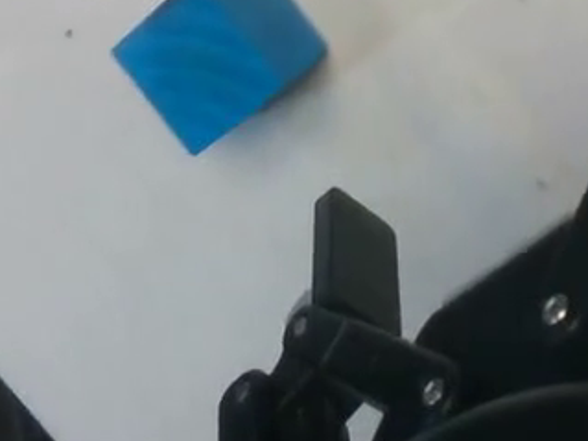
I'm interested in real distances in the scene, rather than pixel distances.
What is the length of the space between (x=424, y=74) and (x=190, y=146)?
9.2 centimetres

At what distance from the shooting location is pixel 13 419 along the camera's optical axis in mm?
1738

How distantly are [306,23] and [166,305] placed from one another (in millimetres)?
154

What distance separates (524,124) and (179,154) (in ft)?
0.486

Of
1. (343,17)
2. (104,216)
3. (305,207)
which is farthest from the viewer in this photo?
(104,216)

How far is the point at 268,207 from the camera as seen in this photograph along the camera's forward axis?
0.472m

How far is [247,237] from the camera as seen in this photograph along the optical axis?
48.2 cm

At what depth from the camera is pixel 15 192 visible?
0.519m

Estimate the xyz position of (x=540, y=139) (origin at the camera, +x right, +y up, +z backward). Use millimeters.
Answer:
(92, 30, -416)

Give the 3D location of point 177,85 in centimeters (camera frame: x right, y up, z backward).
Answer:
(-4.2, 4.8, -40.6)

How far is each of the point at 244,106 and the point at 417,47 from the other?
7.1 cm

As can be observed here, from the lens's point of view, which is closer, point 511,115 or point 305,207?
point 511,115

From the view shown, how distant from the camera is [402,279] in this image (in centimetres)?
46.1

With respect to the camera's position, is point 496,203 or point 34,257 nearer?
point 496,203

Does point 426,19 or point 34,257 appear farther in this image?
point 34,257

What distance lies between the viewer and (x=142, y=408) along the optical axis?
0.543 metres

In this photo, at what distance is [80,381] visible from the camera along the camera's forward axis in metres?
0.551

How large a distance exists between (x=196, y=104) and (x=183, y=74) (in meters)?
0.011

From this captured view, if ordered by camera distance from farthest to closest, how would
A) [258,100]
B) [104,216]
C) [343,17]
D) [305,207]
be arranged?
[104,216], [305,207], [343,17], [258,100]

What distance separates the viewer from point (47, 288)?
53.5cm

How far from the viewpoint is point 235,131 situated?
18.23 inches

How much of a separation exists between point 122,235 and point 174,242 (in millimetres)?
26

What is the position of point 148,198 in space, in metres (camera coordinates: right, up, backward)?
(-0.064, 0.010, -0.493)
